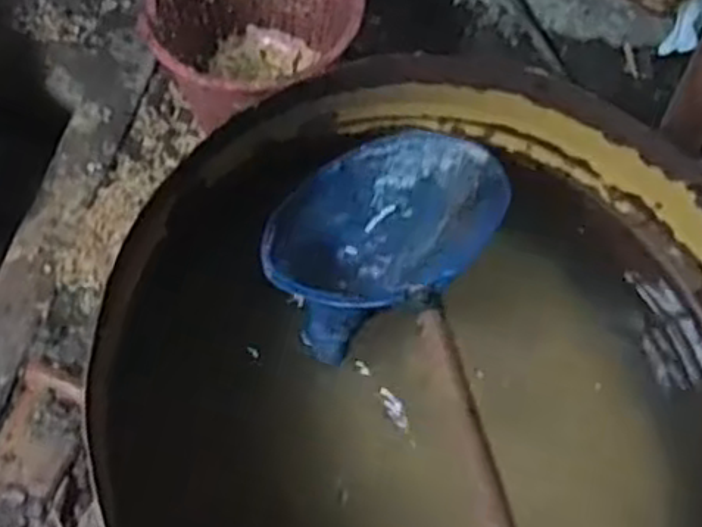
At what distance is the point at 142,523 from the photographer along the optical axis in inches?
38.98

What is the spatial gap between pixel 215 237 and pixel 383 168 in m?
0.184

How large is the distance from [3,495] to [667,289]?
2.787 ft

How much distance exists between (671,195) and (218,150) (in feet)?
1.351

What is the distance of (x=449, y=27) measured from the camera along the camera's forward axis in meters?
1.607

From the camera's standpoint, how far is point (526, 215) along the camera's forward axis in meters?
1.000

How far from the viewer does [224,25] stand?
4.789ft

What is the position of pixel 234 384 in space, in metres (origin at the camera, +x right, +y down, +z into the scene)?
(-0.123, 0.124, 0.996)

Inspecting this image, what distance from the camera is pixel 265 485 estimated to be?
3.340 ft

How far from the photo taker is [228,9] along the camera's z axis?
4.731 ft

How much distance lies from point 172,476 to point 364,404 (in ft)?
0.695

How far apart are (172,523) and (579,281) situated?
488mm

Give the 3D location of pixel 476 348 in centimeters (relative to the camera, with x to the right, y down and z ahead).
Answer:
(12.6, 8.4, 101.9)

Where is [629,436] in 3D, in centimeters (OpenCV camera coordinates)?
(27.2, 16.7, 101.0)

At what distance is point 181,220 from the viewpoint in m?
0.937

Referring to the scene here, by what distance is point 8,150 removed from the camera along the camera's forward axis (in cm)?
146.3

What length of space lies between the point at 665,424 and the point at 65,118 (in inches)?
38.21

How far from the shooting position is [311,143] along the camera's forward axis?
91.3 centimetres
